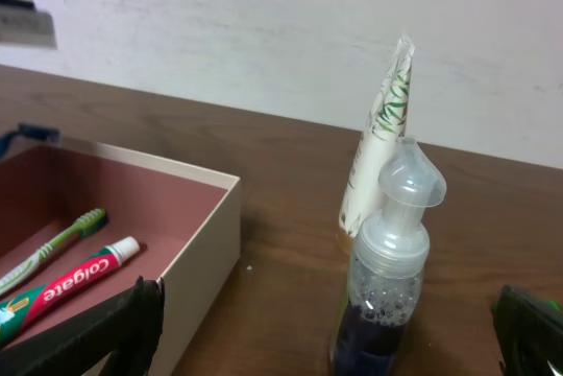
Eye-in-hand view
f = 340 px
If I'm the end effector, what's the offset to the red Colgate toothpaste tube seen at (19, 311) from my fingertips?
1: 21.2cm to the right, 10.2cm down and 10.0cm forward
2: 21.2cm to the left, 10.2cm down and 10.0cm forward
3: 21.2cm to the left, 10.2cm up and 10.0cm forward
4: 21.2cm to the right, 10.2cm up and 10.0cm forward
2
If I'm looking through this camera, how far away is the toothbrush seen at (93, 219)?
1: 17.5cm
2: 30.6cm
2
Check whether the toothbrush seen at (93, 219) lies right of the TCP.
1: Yes
2: No
2
